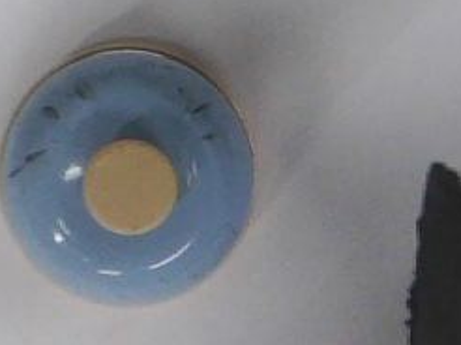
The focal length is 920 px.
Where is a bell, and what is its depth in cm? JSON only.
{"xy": [128, 188], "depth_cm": 19.1}
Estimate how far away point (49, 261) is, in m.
0.200
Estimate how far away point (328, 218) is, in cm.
22.8
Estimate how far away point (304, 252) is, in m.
0.227
